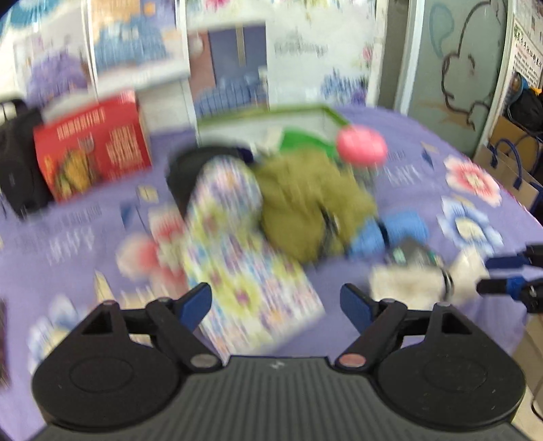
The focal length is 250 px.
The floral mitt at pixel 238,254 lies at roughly 25.9cm from the camera.
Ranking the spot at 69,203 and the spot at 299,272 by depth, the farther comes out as the spot at 69,203.
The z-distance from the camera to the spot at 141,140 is 38.8cm.
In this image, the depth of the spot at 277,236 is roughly 26.8cm.
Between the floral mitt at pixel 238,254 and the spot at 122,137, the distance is 31.9cm.
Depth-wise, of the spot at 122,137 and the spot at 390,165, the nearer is the spot at 122,137.
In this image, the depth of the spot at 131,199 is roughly 36.4cm.
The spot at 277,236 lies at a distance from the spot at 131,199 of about 26.5cm.
